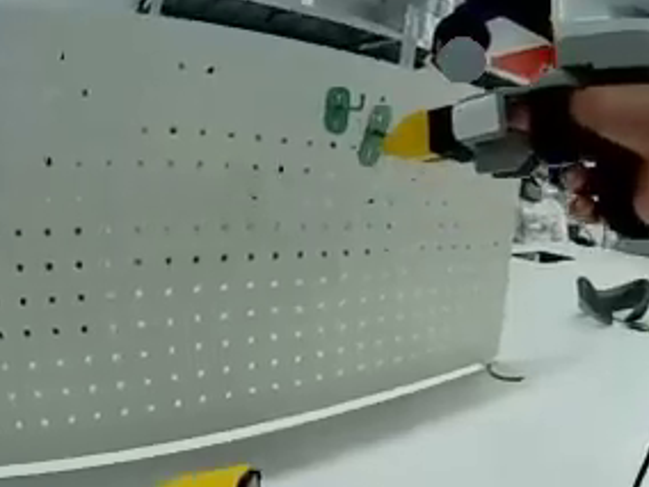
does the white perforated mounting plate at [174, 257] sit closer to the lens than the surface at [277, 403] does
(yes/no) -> Yes.
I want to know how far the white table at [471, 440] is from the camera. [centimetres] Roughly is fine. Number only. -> 45
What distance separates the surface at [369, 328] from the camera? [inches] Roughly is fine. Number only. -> 20
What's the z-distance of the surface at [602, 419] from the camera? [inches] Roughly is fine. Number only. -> 18
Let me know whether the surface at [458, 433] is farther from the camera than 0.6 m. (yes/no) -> No.
